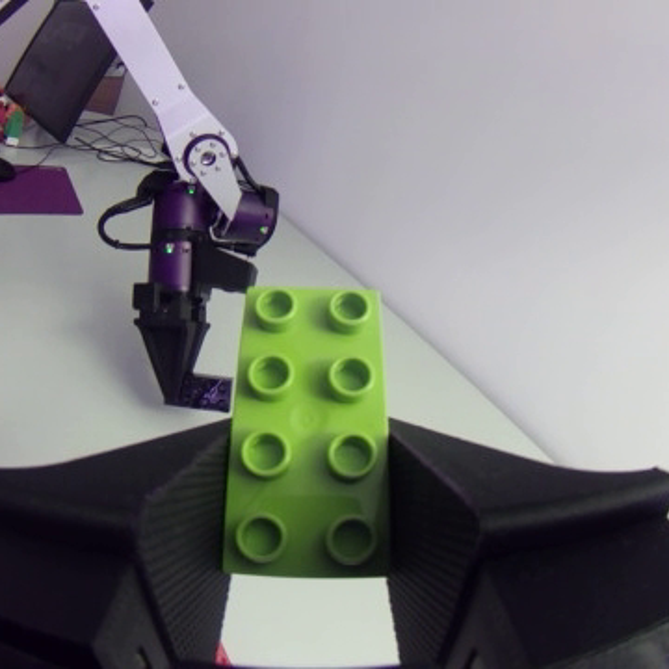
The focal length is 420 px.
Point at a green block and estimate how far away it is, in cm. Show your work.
Position in the image: (307, 463)
Edges: (233, 432), (387, 432)
Size in the image = 387 - 233 = 154 px
True size ~ 3.3 cm
Distance = focal length * true size / size in the image = 420 * 3.3 / 154 = 9.0 cm
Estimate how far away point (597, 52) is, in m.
0.52
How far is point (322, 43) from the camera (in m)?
0.93
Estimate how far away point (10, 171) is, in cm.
64.5
